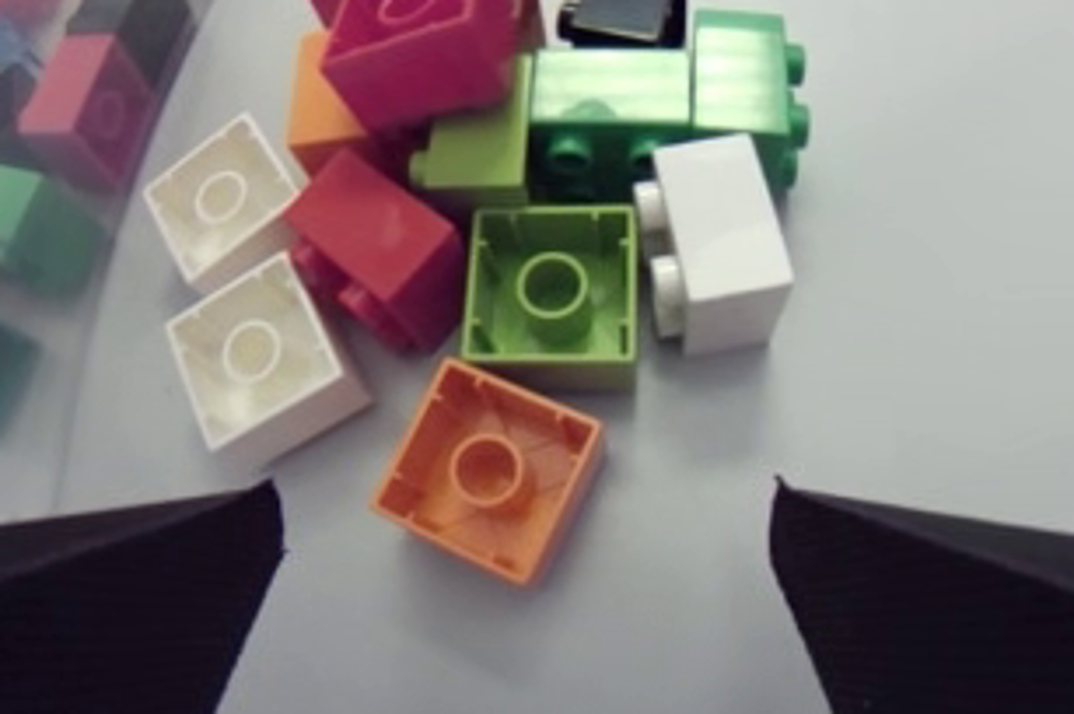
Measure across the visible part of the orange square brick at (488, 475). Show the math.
Real size ~ 3.3 cm
Endpoints: (453, 550), (528, 392)
Size in pixels = sqrt((528 - 453)**2 + (550 - 392)**2) = 175 px
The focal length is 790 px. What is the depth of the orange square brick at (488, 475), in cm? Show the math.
Distance = focal length * real size / size in pixels = 790 * 3.3 / 175 = 14.9 cm
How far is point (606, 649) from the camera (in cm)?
14.2
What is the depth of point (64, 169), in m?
0.166
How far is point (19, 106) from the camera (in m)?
0.146
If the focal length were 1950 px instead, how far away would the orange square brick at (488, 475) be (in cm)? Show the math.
Distance = focal length * real size / size in pixels = 1950 * 3.3 / 175 = 36.8 cm
